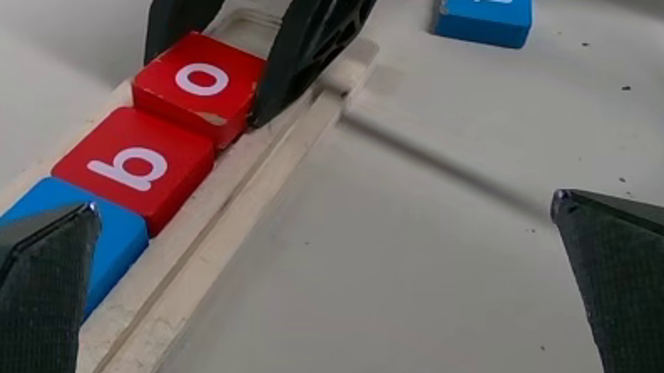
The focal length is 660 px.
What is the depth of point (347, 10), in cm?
18.1
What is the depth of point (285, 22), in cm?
18.1
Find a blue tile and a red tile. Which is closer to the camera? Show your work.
Blue tile: at (484, 7), depth ~ 23.1 cm
Red tile: at (198, 86), depth ~ 18.2 cm
Depths: 18.2 < 23.1
Closer to the camera: red tile
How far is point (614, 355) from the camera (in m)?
0.086
